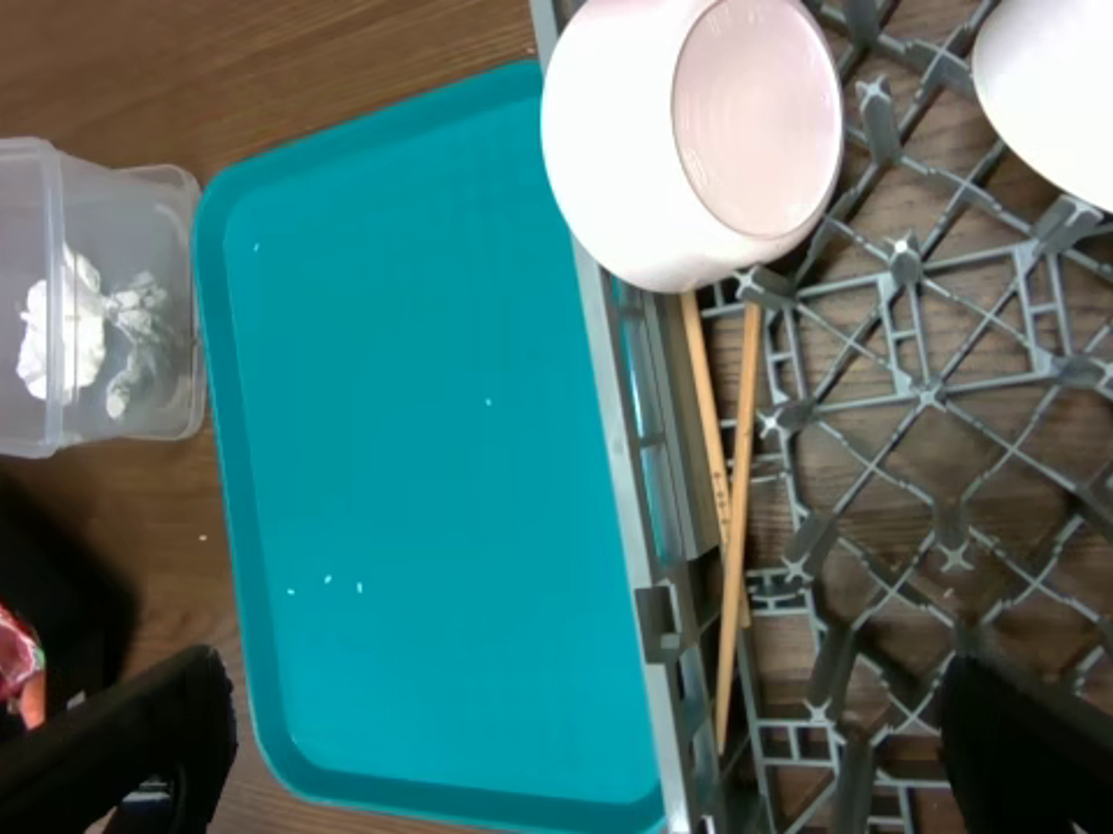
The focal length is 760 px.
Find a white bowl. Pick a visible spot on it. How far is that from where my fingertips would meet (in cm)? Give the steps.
Where the fingertips would meet: at (585, 689), depth ≈ 9.5 cm
White bowl: at (699, 128), depth ≈ 24.1 cm
Forward = object depth - fingertip depth = 24.1 - 9.5 = 14.6 cm
Right of the fingertips ≈ 3.6 cm
Down from the fingertips ≈ -12.7 cm
Straight-line distance = sqrt(forward^2 + right^2 + down^2) = sqrt(14.6^2 + 3.6^2 + (-12.7)^2) = 19.7 cm
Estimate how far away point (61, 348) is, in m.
0.426
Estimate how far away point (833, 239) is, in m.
0.335
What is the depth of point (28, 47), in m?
0.588
